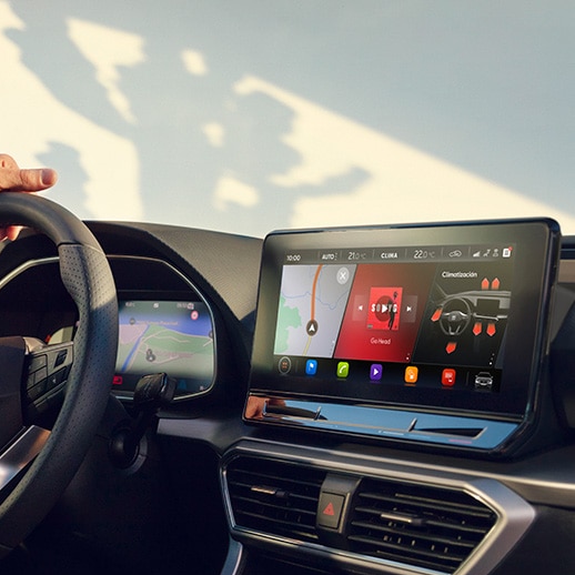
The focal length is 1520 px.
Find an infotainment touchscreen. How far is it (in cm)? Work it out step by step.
Pixel: (403, 326)
Opposite edges: (254, 346), (545, 309)
Span in pixels = √((545 − 254)² + (346 − 309)²) = 293 px
Real span ≈ 22.9 cm
Depth = focal length × real span / span in pixels = 1520 × 22.9 / 293 = 118.8 cm
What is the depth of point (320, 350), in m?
1.24
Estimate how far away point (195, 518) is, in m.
1.39
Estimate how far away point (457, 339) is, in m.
1.16
